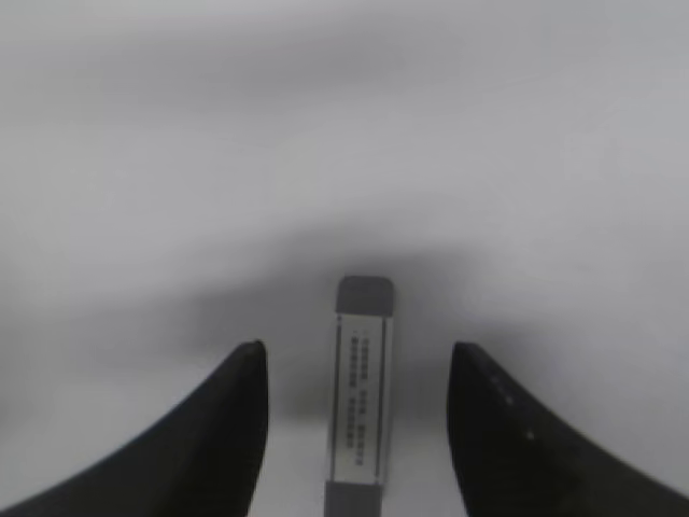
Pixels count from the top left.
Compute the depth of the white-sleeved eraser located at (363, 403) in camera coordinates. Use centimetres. 13.9 centimetres.
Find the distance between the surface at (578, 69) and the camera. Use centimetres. 14.0 centimetres.
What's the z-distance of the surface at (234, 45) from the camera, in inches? 5.6 inches.
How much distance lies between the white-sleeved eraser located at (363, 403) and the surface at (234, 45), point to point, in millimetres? 101 millimetres.
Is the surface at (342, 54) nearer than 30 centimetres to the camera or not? Yes.
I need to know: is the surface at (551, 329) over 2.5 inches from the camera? Yes.
